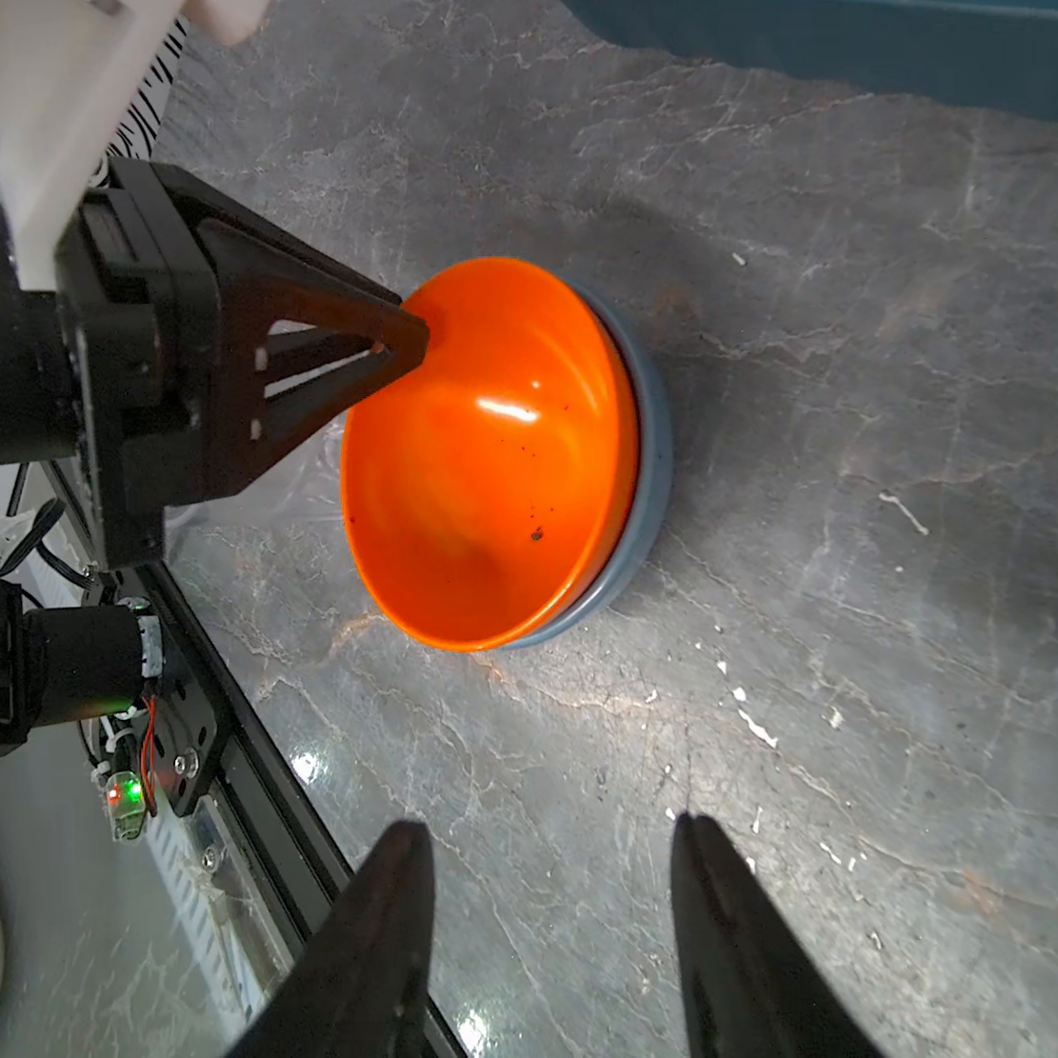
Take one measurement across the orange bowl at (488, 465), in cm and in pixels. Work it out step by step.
Actual size ≈ 11.0 cm
Edges: (405, 631), (576, 293)
Apparent size = √((576 - 405)² + (631 - 293)²) = 379 px
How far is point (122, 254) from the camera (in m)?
0.133
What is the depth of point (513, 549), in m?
0.234
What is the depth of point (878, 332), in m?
0.186
